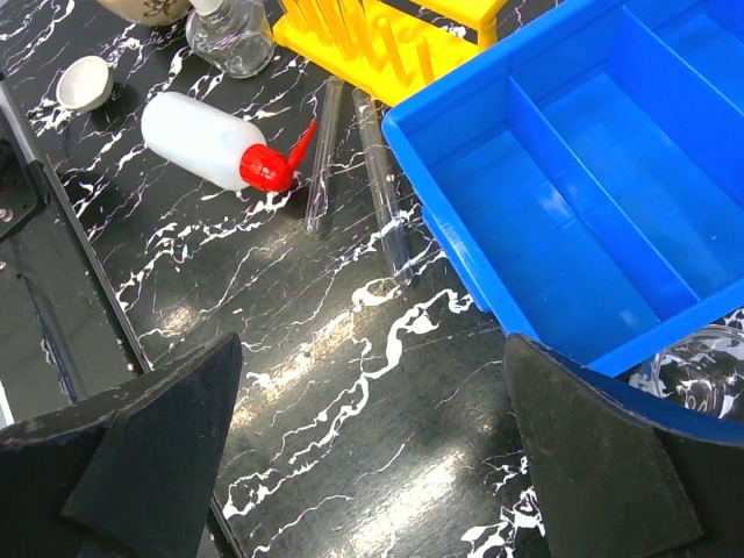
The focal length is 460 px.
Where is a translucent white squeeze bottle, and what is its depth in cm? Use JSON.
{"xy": [192, 122], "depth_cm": 37.6}
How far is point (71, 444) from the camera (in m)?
0.066
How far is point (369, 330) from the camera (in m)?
0.339
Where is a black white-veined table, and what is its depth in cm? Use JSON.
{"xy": [349, 349], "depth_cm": 33.9}
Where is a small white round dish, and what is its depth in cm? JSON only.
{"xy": [85, 81], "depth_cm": 48.3}
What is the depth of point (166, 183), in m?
0.437
